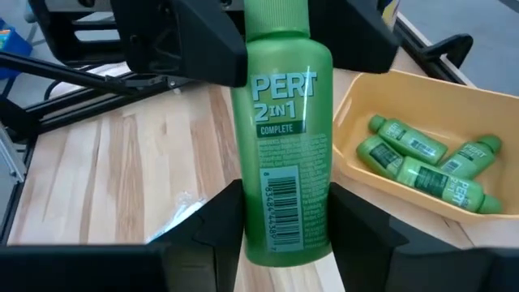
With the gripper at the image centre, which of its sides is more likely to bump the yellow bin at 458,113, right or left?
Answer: Right
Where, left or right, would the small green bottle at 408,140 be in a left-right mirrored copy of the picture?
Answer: Left
